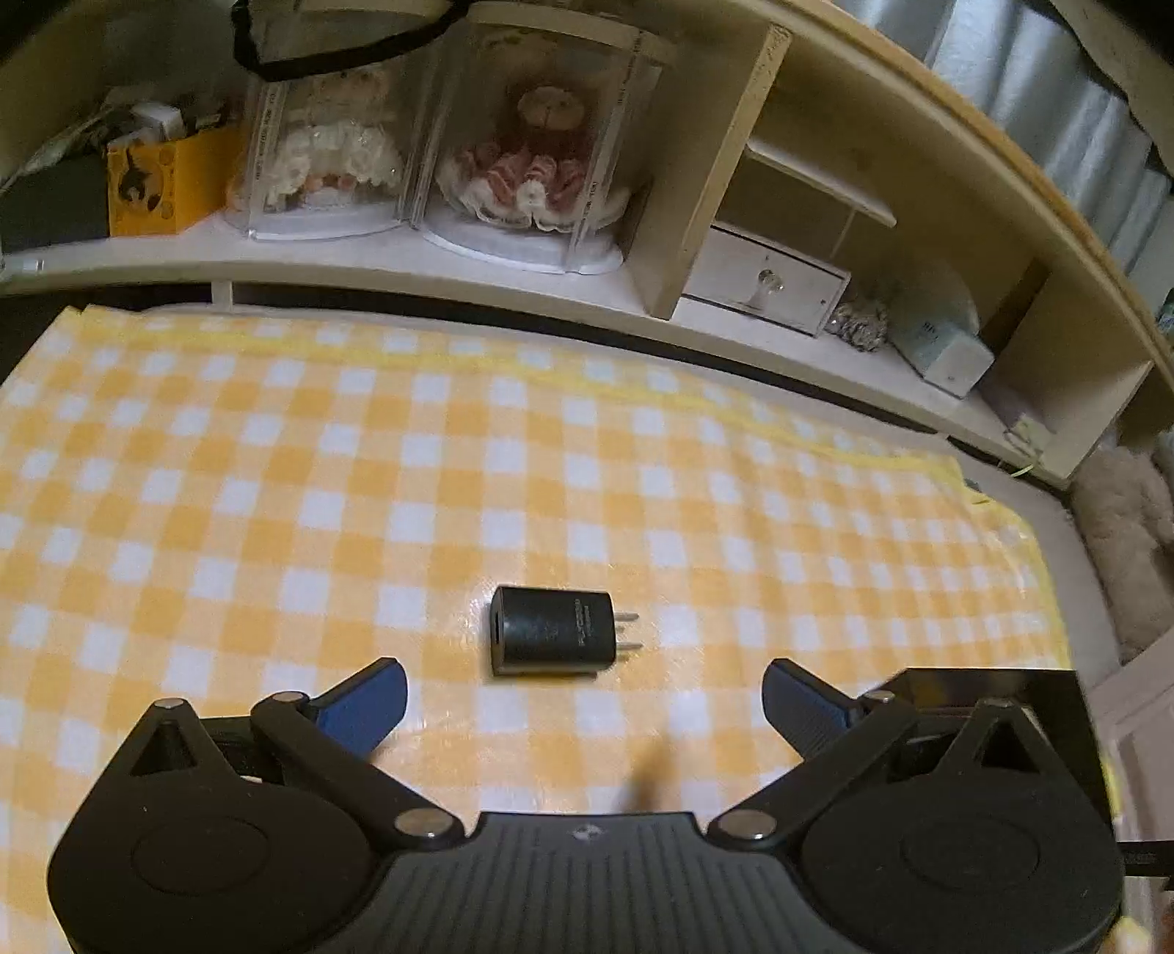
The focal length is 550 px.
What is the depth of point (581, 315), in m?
0.38
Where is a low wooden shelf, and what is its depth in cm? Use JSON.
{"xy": [734, 147], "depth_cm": 28.5}
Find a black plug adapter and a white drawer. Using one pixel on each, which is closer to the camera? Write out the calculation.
Black plug adapter: at (552, 630), depth ≈ 19.6 cm
White drawer: at (764, 283), depth ≈ 42.6 cm
Compare the depths: 19.6 < 42.6
Closer to the camera: black plug adapter
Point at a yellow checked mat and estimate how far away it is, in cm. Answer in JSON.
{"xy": [367, 478], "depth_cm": 22.5}
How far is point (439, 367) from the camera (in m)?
0.27
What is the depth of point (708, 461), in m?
0.29
